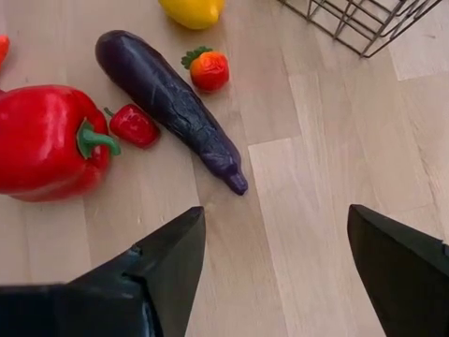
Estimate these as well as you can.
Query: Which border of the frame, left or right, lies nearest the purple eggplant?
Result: Left.
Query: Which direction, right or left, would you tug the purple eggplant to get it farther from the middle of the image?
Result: Left.
